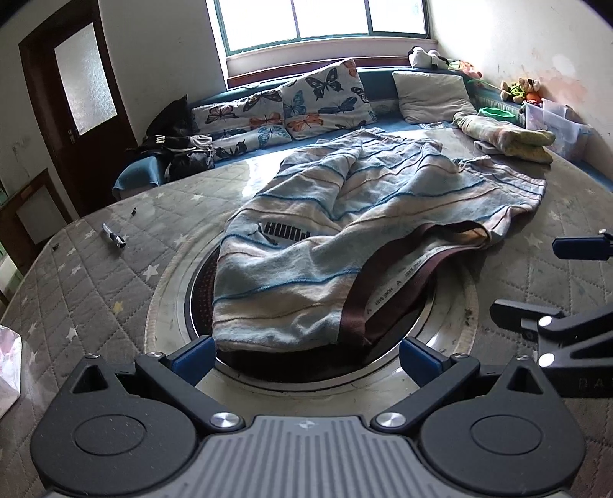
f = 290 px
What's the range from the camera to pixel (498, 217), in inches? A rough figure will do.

10

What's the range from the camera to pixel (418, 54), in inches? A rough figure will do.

62

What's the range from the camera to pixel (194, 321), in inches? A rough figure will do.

9

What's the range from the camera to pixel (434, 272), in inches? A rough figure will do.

9

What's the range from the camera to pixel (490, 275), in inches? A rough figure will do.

8

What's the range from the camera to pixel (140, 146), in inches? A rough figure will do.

49

